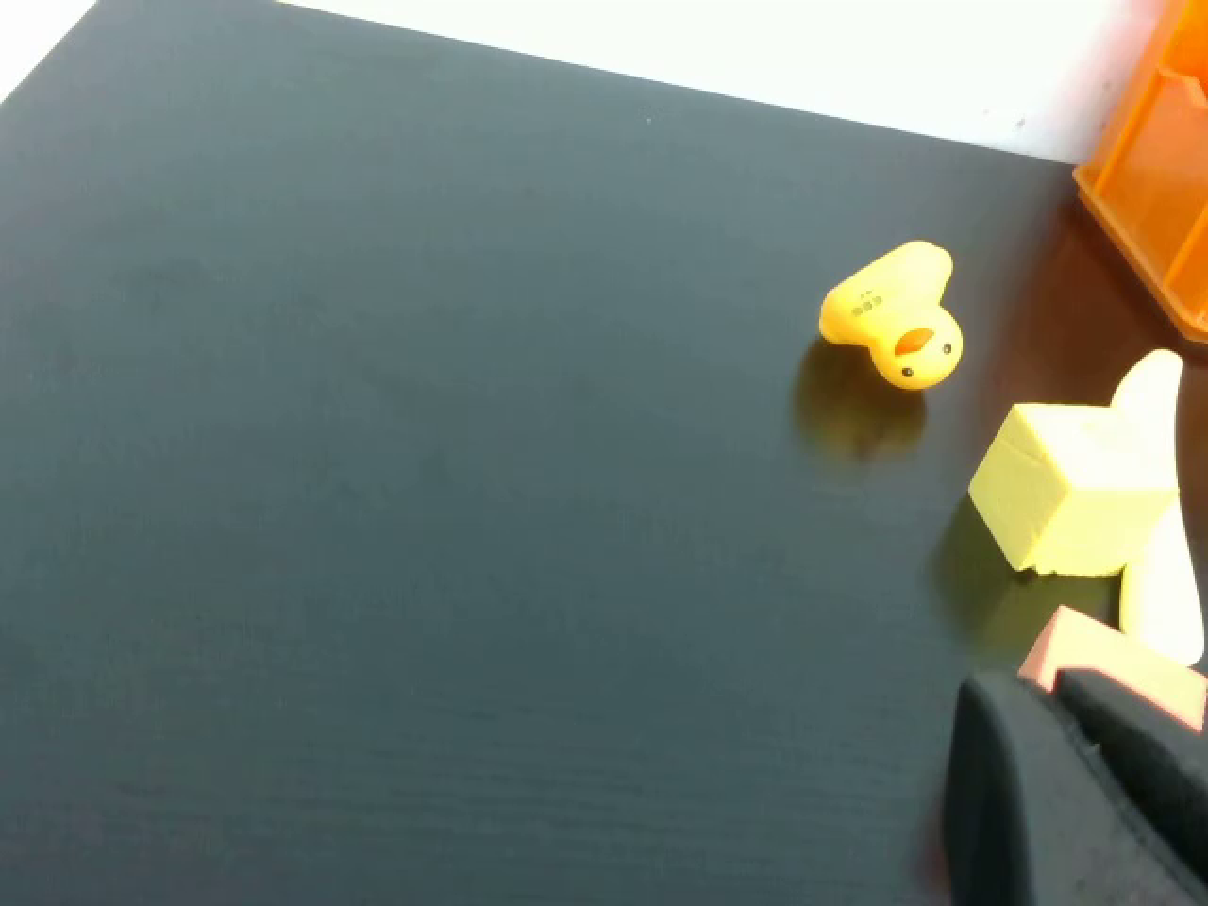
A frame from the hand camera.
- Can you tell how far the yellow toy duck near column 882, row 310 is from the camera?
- Roughly 39.3 centimeters.
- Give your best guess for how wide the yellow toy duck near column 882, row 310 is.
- Roughly 4.4 centimeters.
